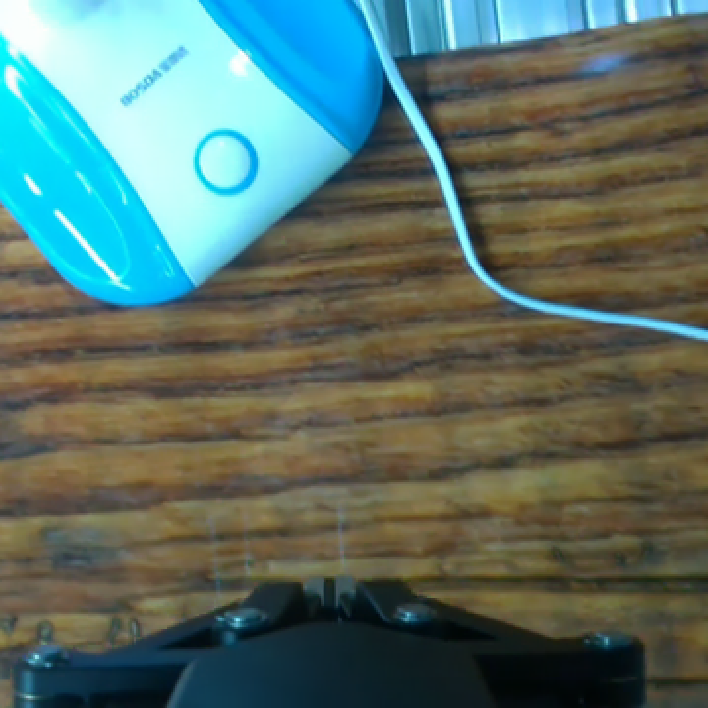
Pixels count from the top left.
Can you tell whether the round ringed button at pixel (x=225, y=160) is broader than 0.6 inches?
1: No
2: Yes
2: Yes
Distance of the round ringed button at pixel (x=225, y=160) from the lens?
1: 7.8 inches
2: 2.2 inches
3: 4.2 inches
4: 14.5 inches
4: 14.5 inches
